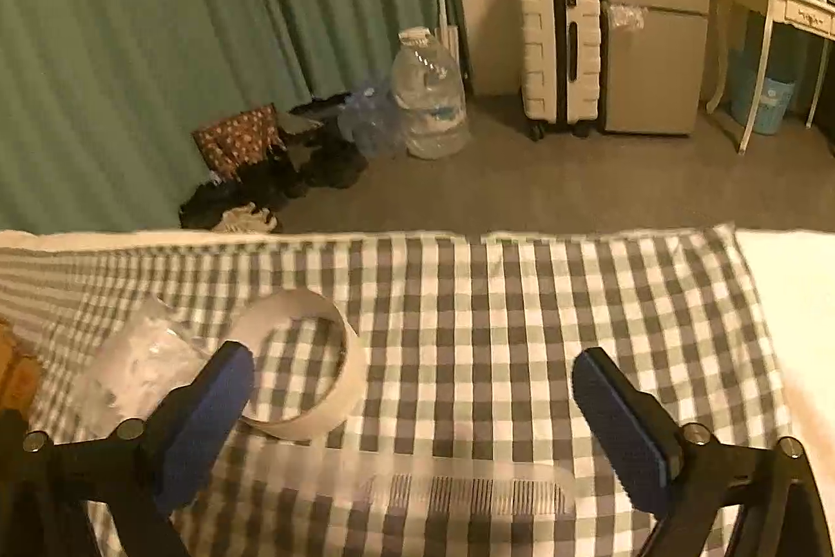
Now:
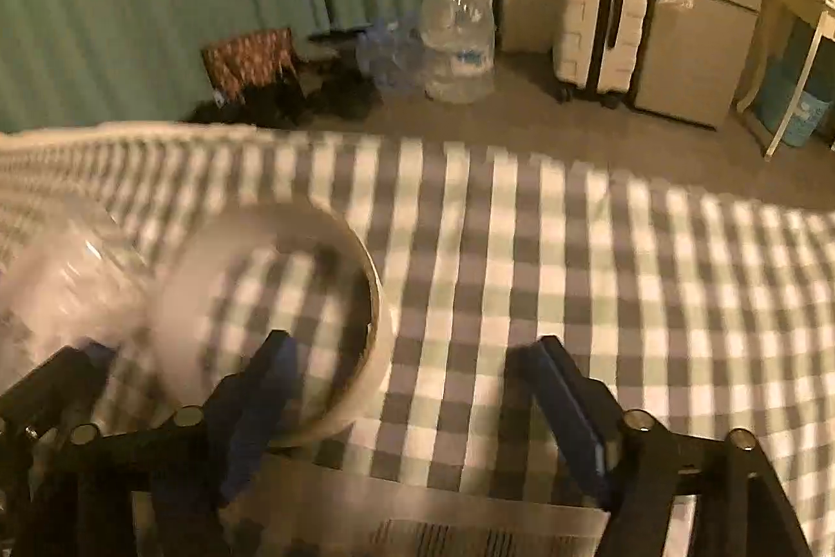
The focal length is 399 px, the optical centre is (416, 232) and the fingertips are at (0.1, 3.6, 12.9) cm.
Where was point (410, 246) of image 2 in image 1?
[373, 310]
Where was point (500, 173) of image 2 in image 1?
[427, 254]
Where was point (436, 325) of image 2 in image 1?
[392, 356]
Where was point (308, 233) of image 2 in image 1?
[310, 309]
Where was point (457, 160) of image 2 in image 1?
[398, 249]
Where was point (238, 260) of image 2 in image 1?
[266, 331]
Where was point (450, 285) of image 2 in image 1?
[399, 331]
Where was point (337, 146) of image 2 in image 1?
[322, 245]
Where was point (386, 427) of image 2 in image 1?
[366, 420]
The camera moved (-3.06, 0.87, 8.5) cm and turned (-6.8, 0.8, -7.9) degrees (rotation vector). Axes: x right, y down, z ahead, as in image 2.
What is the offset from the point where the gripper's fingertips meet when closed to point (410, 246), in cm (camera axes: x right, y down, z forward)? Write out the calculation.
Match in image 1: (373, 310)
Lens distortion: small
Without the rotation = (373, 310) rotated by (6.8, -0.8, 7.9) degrees = (361, 255)
Disparity in x = 361 - 410 = -49 px
Pixels from centre = 361 - 416 = -55 px
Depth = (focal length · move right - pixels from centre · move ahead) / disparity = (399 · (-3.06) - (-55) · 8.5) / (-49) = (-1220.94 - (-467.5)) / (-49) = -753.44 / (-49) = 15.4 cm
Right of the camera = (x - centre x) · depth / focal length = (410 - 416) · 15.4 / 399 = -0.2 cm
Down from the camera = (y - centre y) · depth / focal length = (246 - 232) · 15.4 / 399 = 0.5 cm
Offset = (right, down, depth) - fingertips = (-0.2, 0.5, 15.4) - (0.1, 3.6, 12.9) = (-0.3, -3.1, 2.5) cm
Between the fingers? no
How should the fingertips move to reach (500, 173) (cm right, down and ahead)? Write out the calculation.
Match in image 1: (427, 254)
Lens distortion: small
Without the rotation = (427, 254) rotated by (6.8, -0.8, 7.9) degrees = (422, 208)
Disparity in x = 422 - 500 = -78 px
Pixels from centre = 422 - 416 = 6 px
Depth = (focal length · move right - pixels from centre · move ahead) / disparity = (399 · (-3.06) - 6 · 8.5) / (-78) = (-1220.94 - 51) / (-78) = -1271.94 / (-78) = 16.3 cm
Right of the camera = (x - centre x) · depth / focal length = (500 - 416) · 16.3 / 399 = 3.4 cm
Down from the camera = (y - centre y) · depth / focal length = (173 - 232) · 16.3 / 399 = -2.4 cm
Offset = (right, down, depth) - fingertips = (3.4, -2.4, 16.3) - (0.1, 3.6, 12.9) = (3.3, -6.0, 3.4) cm
Between the fingers? no
